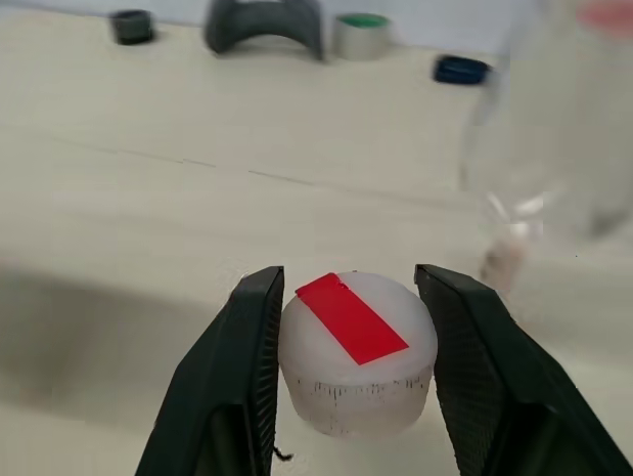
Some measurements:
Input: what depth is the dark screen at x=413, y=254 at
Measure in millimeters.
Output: Dark screen not found
Input: Point to any cap, then give the depth in millimeters.
Output: x=356, y=351, 77 mm
